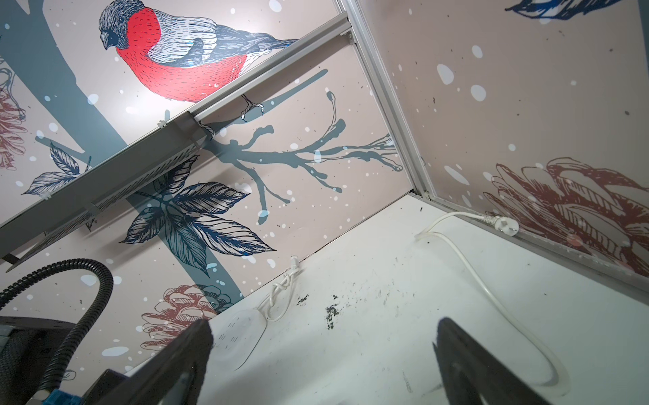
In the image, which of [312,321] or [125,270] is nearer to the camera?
[312,321]

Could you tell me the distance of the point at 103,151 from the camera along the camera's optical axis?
1.719 feet

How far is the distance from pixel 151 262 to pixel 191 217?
0.152 m

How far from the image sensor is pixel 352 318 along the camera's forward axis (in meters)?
0.358

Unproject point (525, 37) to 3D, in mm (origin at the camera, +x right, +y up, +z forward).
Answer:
(198, 148, 223)

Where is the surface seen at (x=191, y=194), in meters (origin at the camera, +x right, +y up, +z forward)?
(-0.332, 0.009, 0.573)

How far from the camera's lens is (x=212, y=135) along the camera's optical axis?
54.9 centimetres

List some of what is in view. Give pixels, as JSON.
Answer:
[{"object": "white cord", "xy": [467, 266]}]

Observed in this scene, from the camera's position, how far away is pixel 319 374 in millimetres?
308

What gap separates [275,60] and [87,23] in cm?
39.3

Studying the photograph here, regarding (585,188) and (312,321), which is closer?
(585,188)

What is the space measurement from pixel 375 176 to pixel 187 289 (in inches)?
23.16

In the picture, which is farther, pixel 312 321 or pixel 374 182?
pixel 374 182

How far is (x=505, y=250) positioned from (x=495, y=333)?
12.1 centimetres

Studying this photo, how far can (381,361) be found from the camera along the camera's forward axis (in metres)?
0.280

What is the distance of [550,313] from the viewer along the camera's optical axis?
23.1cm

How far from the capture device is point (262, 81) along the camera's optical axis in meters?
0.491

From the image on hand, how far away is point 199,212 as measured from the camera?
1.920ft
